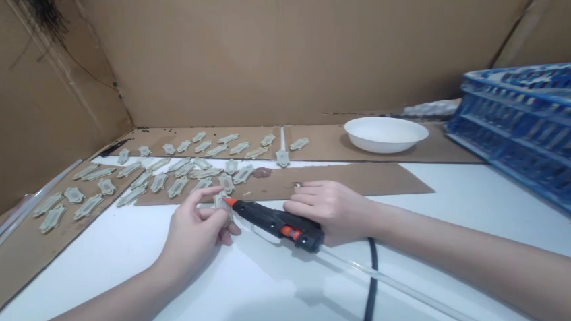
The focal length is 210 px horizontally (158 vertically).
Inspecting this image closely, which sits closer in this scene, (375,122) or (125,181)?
(125,181)

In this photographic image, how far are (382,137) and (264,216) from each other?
0.29m

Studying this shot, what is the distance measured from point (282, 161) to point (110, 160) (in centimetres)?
38.4

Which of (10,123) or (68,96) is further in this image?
(68,96)

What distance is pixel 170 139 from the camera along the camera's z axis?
1.569 feet

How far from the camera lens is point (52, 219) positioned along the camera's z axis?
252 millimetres

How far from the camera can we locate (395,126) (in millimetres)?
443

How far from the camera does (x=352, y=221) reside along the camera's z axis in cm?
25.6

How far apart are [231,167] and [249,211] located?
0.17 metres

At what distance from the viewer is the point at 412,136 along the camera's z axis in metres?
0.43

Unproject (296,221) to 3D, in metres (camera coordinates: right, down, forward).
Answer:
(0.007, 0.082, 0.248)

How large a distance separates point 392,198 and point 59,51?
25.88 inches

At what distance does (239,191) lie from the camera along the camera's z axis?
0.34 metres

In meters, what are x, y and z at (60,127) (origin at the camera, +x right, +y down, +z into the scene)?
(-0.452, -0.083, 0.315)

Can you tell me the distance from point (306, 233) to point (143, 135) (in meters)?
0.52

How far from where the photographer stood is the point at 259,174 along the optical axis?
38.3 cm

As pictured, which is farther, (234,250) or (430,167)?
(430,167)

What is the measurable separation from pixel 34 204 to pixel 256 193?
379mm

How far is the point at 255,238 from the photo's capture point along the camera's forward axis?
0.28 m

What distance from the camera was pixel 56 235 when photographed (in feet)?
0.79

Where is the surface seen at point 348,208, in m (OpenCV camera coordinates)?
(0.057, 0.063, 0.258)
